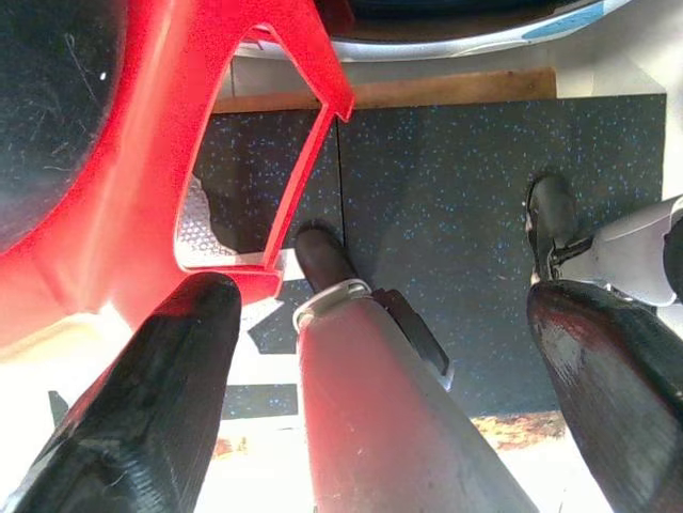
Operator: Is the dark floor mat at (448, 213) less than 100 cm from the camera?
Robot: Yes
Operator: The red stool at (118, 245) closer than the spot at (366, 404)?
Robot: No
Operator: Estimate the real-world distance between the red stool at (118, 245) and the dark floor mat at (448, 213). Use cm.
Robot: The estimated distance from the dark floor mat at (448, 213) to the red stool at (118, 245) is 51.2 cm.
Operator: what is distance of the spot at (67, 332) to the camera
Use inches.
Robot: From the lens, the spot at (67, 332) is about 8.4 in away.
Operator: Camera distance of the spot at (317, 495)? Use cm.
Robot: From the viewpoint of this photo, the spot at (317, 495) is 15.4 cm away.
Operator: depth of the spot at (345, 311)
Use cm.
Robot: The spot at (345, 311) appears at a camera distance of 26.8 cm.
